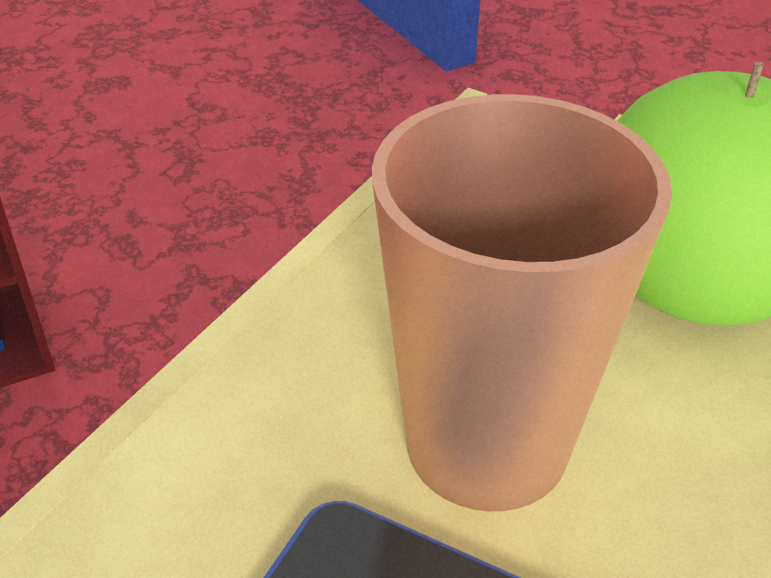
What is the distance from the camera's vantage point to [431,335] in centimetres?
21.9

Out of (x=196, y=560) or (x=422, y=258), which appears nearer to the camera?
(x=422, y=258)

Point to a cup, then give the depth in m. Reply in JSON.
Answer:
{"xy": [501, 323], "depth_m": 0.206}

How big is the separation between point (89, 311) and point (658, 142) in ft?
5.76

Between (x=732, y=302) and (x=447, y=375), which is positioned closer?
(x=447, y=375)

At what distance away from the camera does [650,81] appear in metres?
2.55

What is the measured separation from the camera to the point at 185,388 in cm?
29.6

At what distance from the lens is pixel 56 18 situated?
278.1 cm

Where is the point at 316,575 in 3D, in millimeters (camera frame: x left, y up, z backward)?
(17, -70, -241)

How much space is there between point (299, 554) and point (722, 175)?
0.494ft

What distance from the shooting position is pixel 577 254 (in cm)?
25.4

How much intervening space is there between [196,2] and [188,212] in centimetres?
98.4

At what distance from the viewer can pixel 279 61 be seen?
2.61m

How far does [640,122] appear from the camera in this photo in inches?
11.41

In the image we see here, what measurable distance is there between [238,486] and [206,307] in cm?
168.2

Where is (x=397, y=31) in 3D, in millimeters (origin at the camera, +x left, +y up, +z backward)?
(-32, 708, -2726)

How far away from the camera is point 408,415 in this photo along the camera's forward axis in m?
0.26

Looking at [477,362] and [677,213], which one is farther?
[677,213]
